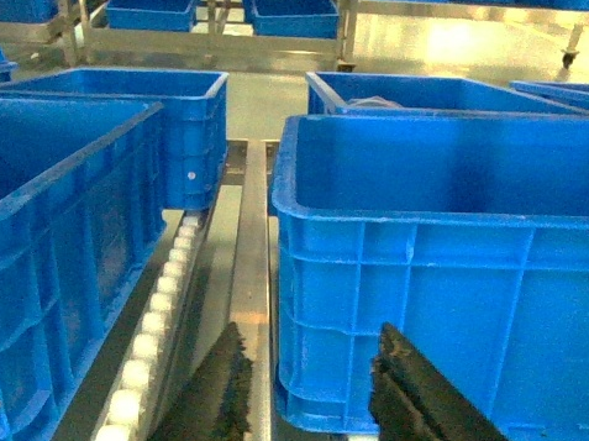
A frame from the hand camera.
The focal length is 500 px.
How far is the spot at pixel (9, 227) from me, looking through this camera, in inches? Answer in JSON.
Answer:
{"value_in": 10}
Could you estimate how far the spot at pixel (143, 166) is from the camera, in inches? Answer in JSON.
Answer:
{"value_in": 22}
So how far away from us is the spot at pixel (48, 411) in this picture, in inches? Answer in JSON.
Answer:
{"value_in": 12}
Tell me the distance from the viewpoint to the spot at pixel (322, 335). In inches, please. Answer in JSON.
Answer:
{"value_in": 12}
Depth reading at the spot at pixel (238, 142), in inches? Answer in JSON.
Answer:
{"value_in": 43}
